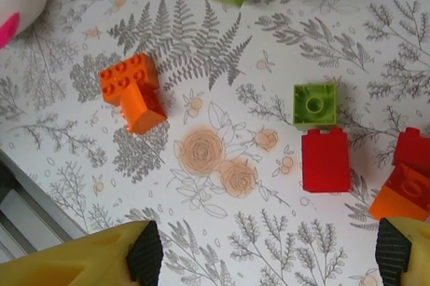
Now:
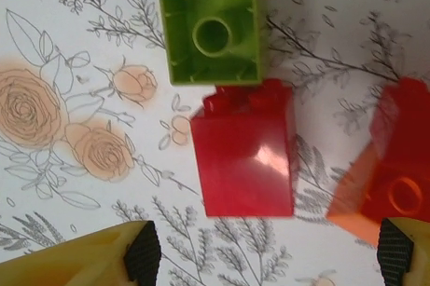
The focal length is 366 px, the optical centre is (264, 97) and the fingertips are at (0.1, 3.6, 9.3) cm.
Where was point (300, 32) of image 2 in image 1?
[353, 114]
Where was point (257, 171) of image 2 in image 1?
[332, 167]
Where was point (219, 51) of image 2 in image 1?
[317, 111]
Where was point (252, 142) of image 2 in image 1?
[330, 148]
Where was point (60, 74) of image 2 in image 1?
[227, 133]
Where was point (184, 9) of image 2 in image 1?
[303, 94]
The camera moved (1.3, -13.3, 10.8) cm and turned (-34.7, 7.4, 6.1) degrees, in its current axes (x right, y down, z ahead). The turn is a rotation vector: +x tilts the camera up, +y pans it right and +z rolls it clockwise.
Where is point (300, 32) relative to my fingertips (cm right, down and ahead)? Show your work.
Same point in image 1: (353, 114)
Lens distortion: small
Without the rotation = (353, 114) rotated by (34.7, -7.4, -6.1) degrees = (302, -139)
Parallax in y = -139 - 32 = -171 px
Pixels from centre = -139 - 97 = -236 px
Depth = (focal length * move down - pixels from centre * move ahead) / parallax = (366 * (-13.3) - (-236) * 10.8) / (-171) = (-4867.8 - (-2548.8)) / (-171) = -2319 / (-171) = 13.6 cm
Right of the camera = (x - centre x) * depth / focal length = (300 - 264) * 13.6 / 366 = 1.3 cm
Down from the camera = (y - centre y) * depth / focal length = (32 - 97) * 13.6 / 366 = -2.4 cm
From the fingertips = (right, down, depth) - fingertips = (1.3, -2.4, 13.6) - (0.1, 3.6, 9.3) = (1.2, -6.0, 4.3) cm
Between the fingers? no
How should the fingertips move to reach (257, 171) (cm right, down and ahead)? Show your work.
Same point in image 1: (332, 167)
Lens distortion: small
Without the rotation = (332, 167) rotated by (34.7, -7.4, -6.1) degrees = (281, -70)
Parallax in y = -70 - 171 = -241 px
Pixels from centre = -70 - 97 = -167 px
Depth = (focal length * move down - pixels from centre * move ahead) / parallax = (366 * (-13.3) - (-167) * 10.8) / (-241) = (-4867.8 - (-1803.6)) / (-241) = -3064.2 / (-241) = 12.7 cm
Right of the camera = (x - centre x) * depth / focal length = (257 - 264) * 12.7 / 366 = -0.2 cm
Down from the camera = (y - centre y) * depth / focal length = (171 - 97) * 12.7 / 366 = 2.6 cm
From the fingertips = (right, down, depth) - fingertips = (-0.2, 2.6, 12.7) - (0.1, 3.6, 9.3) = (-0.3, -1.0, 3.4) cm
Between the fingers? no
